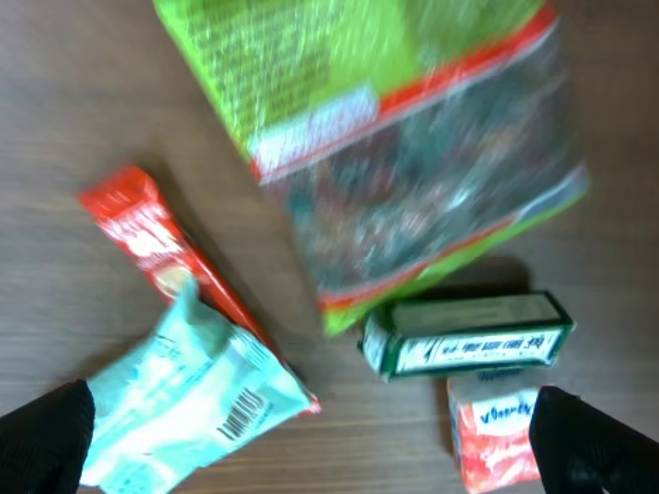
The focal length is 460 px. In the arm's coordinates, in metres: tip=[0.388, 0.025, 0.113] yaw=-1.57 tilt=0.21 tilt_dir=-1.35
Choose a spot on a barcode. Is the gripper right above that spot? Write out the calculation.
Barcode: pixel (249, 410)
Spot straight below the gripper: (258, 214)
Gap right in the image ≈ -0.010 m
Gap up in the image ≈ -0.084 m
Image right, in the arm's axes = (cos(yaw), sin(yaw)) = (cos(-1.57), sin(-1.57)) = (0.001, -1.000)
Image up, in the arm's axes = (-sin(yaw), cos(yaw)) = (1.000, 0.001)
Move = gap right × image right + gap up × image up = -0.010 × (0.001, -1.000) + (-0.084) × (1.000, 0.001) = (-0.084, 0.010) m
Target = tip + move = (0.388, 0.025) + (-0.084, 0.010) = (0.304, 0.035) m
Length of the move = √((-0.084)² + 0.010²) = 0.085 m
Lined up (within 0.02 m)? 0.085 ≥ 0.02, so no
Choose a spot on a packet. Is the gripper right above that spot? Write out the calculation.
Packet: pixel (198, 390)
Spot straight below the gripper: (258, 214)
Gap right in the image ≈ -0.032 m
Gap up in the image ≈ -0.067 m
Image right, in the arm's axes = (cos(yaw), sin(yaw)) = (cos(-1.57), sin(-1.57)) = (0.001, -1.000)
Image up, in the arm's axes = (-sin(yaw), cos(yaw)) = (1.000, 0.001)
Move = gap right × image right + gap up × image up = -0.032 × (0.001, -1.000) + (-0.067) × (1.000, 0.001) = (-0.067, 0.032) m
Target = tip + move = (0.388, 0.025) + (-0.067, 0.032) = (0.321, 0.057) m
Length of the move = √((-0.067)² + 0.032²) = 0.074 m
Lined up (within 0.02 m)? 0.074 ≥ 0.02, so no
